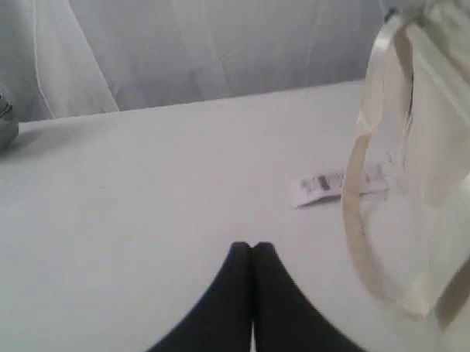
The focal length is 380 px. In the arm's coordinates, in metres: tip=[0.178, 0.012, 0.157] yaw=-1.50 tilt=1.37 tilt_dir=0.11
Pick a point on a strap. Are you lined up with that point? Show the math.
Strap: pixel (352, 195)
Spot straight below the gripper: below the picture
Offset right in the picture ≈ 0.085 m
Offset up in the picture ≈ 0.247 m
Picture right, in the arm's axes = (cos(yaw), sin(yaw)) = (cos(-1.50), sin(-1.50)) = (0.071, -0.997)
Picture up, in the arm's axes = (-sin(yaw), cos(yaw)) = (0.997, 0.071)
Move = offset right × picture right + offset up × picture up = 0.085 × (0.071, -0.997) + 0.247 × (0.997, 0.071) = (0.252, -0.067) m
Target = tip + move = (0.178, 0.012) + (0.252, -0.067) = (0.430, -0.055) m
Length of the move = √(0.252² + (-0.067)²) = 0.261 m
Lined up (within 0.02 m)? 0.261 ≥ 0.02, so no
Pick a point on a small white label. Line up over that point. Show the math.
Small white label: pixel (330, 186)
Spot straight below the gripper: below the picture
Offset right in the picture ≈ 0.065 m
Offset up in the picture ≈ 0.265 m
Picture right, in the arm's axes = (cos(yaw), sin(yaw)) = (cos(-1.50), sin(-1.50)) = (0.071, -0.997)
Picture up, in the arm's axes = (-sin(yaw), cos(yaw)) = (0.997, 0.071)
Move = offset right × picture right + offset up × picture up = 0.065 × (0.071, -0.997) + 0.265 × (0.997, 0.071) = (0.269, -0.046) m
Target = tip + move = (0.178, 0.012) + (0.269, -0.046) = (0.447, -0.034) m
Length of the move = √(0.269² + (-0.046)²) = 0.273 m
Already lined up (within 0.02 m)? 0.273 ≥ 0.02, so no
